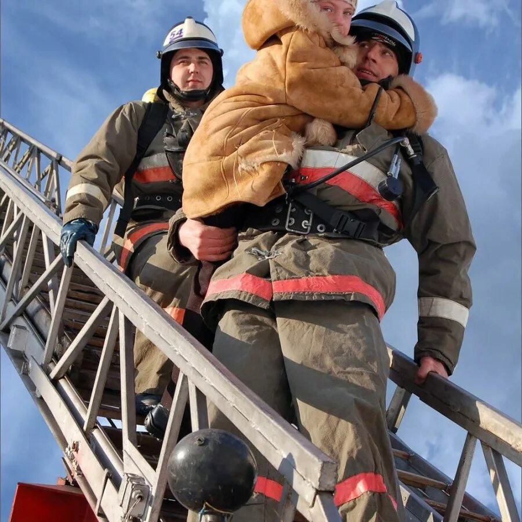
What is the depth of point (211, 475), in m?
1.83
